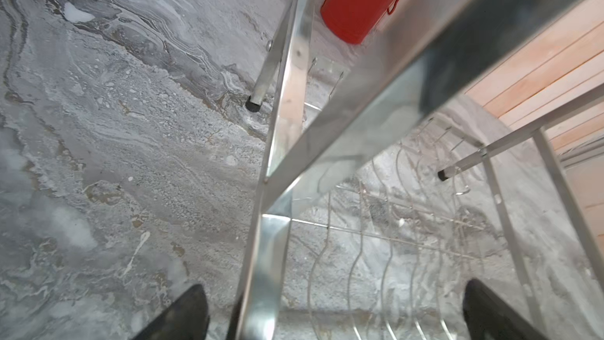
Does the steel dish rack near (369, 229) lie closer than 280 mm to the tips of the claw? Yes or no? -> Yes.
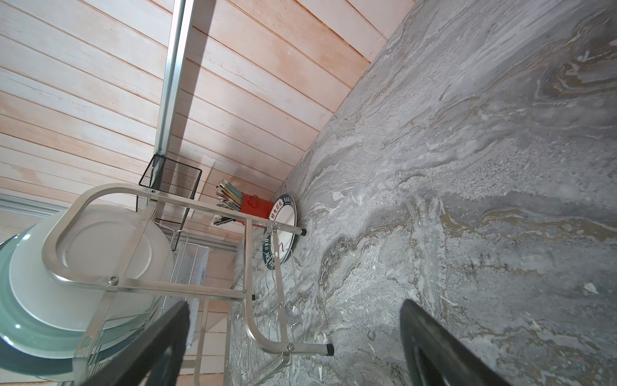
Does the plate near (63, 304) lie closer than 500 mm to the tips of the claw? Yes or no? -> Yes.
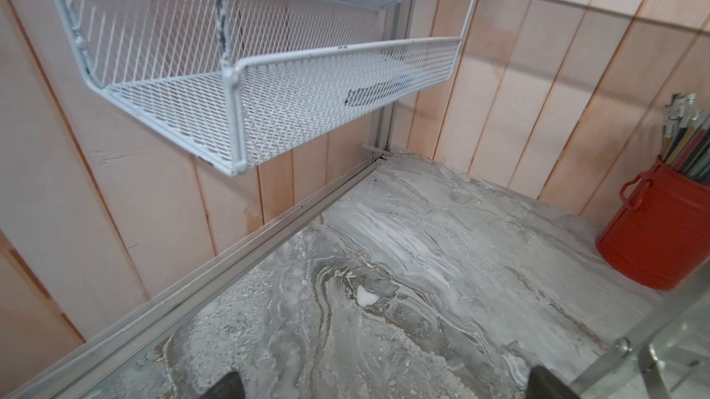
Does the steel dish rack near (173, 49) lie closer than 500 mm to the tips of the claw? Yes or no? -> Yes.
